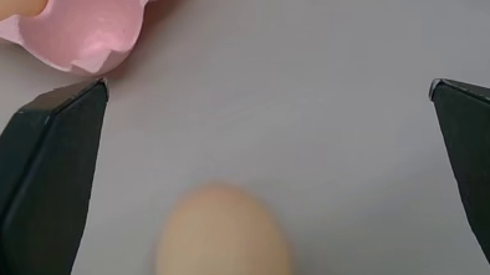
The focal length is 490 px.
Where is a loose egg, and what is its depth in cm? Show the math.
Pixel: (223, 273)
Edge pixels: (156, 270), (292, 270)
Apparent size = 292 - 156 = 136 px
Physical size ~ 3.8 cm
Depth = focal length * physical size / apparent size = 490 * 3.8 / 136 = 13.7 cm
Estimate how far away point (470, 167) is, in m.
0.090
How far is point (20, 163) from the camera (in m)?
0.066
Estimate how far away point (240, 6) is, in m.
0.237
